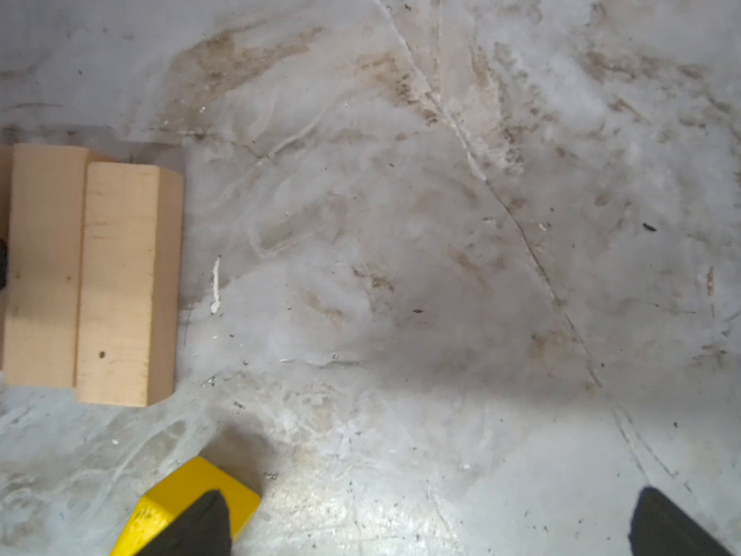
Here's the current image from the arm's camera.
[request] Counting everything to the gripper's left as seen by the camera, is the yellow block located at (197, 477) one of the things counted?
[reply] Yes
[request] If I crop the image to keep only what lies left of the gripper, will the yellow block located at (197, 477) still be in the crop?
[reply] Yes
